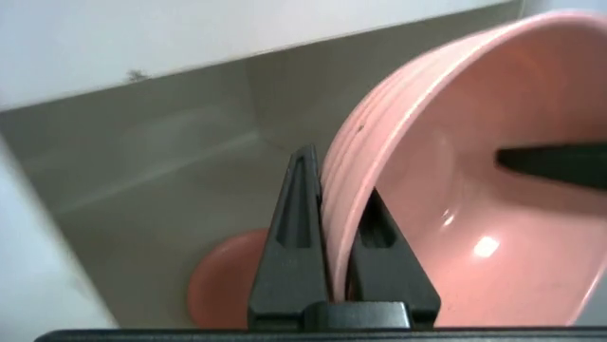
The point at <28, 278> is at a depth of 9.8 cm.
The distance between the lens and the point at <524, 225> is 16.3 cm.
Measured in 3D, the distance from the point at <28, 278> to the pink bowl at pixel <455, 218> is 18.4 cm.
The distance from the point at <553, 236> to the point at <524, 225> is 1.2 cm.
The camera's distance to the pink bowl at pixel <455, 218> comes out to 17.0 cm.
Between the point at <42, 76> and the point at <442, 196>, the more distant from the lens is the point at <442, 196>.
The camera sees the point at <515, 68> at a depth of 12.1 cm.
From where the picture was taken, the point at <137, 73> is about 10.3 cm away.
